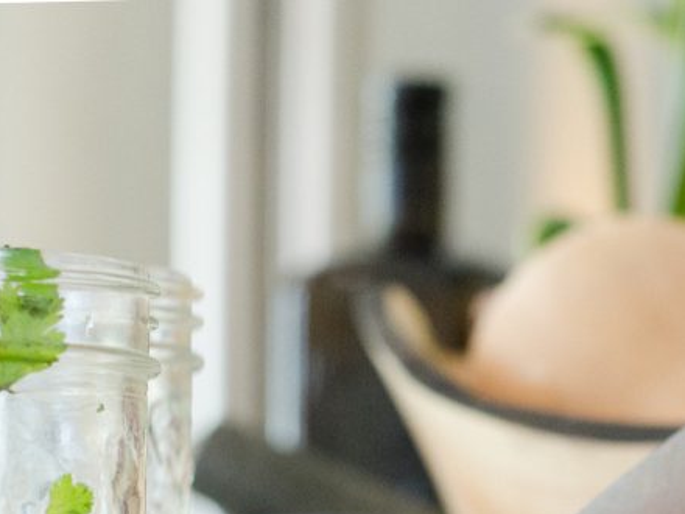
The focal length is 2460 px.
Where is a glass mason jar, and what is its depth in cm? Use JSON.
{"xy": [170, 497], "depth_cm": 59.6}
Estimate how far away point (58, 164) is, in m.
1.086
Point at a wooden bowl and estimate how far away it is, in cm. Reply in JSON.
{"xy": [536, 502], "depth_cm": 73.5}
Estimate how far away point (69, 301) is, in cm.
52.4
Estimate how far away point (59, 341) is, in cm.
52.1
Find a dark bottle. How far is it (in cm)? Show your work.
Pixel: (400, 260)
Edges: (354, 464), (433, 81)
Span in the image = √((433 - 354)² + (464 - 81)²) = 391 px
True span ≈ 15.2 cm
Distance = focal length × true span / span in the image = 2460 × 15.2 / 391 = 95.6 cm
